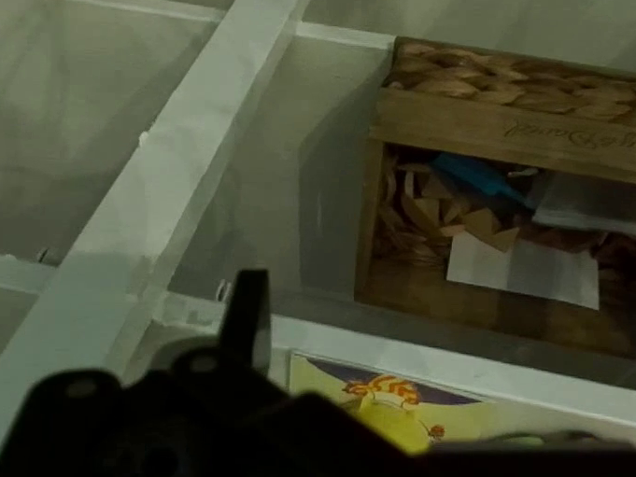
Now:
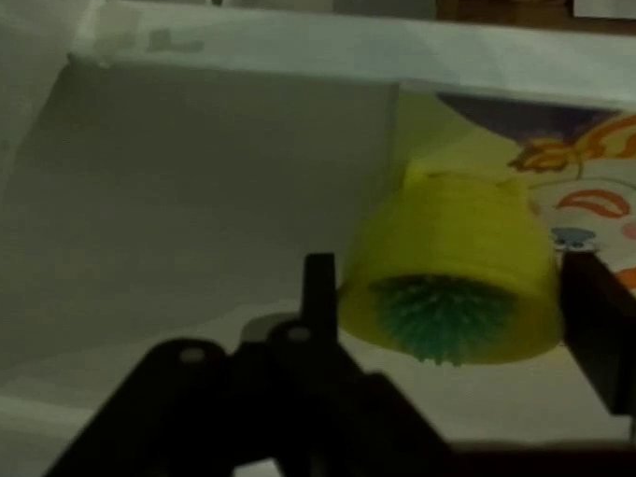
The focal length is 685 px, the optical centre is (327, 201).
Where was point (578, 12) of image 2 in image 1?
[449, 277]
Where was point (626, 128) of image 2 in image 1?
[387, 380]
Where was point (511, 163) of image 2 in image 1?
[343, 389]
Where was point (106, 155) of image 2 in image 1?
[153, 360]
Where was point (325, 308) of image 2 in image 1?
on the gripper
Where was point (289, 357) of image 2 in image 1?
on the gripper
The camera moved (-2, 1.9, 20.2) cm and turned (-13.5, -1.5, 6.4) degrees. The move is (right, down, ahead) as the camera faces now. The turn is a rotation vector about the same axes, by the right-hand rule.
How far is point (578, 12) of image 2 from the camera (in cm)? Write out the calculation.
In image 1: (449, 277)
Lens distortion: small
Without the rotation = (449, 277) rotated by (13.5, 1.5, -6.4) degrees = (467, 100)
Disparity in x = 467 - 578 = -111 px
Pixels from centre = 467 - 327 = 140 px
Depth = (focal length * move right - pixels from centre * move ahead) / disparity = (685 * (-2) - 140 * 20.2) / (-111) = (-1370 - 2828) / (-111) = -4198 / (-111) = 37.8 cm
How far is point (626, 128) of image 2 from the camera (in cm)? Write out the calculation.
In image 1: (387, 380)
Lens distortion: small
Without the rotation = (387, 380) rotated by (13.5, 1.5, -6.4) degrees = (413, 207)
Disparity in x = 413 - 626 = -213 px
Pixels from centre = 413 - 327 = 86 px
Depth = (focal length * move right - pixels from centre * move ahead) / disparity = (685 * (-2) - 86 * 20.2) / (-213) = (-1370 - 1737.2) / (-213) = -3107.2 / (-213) = 14.6 cm
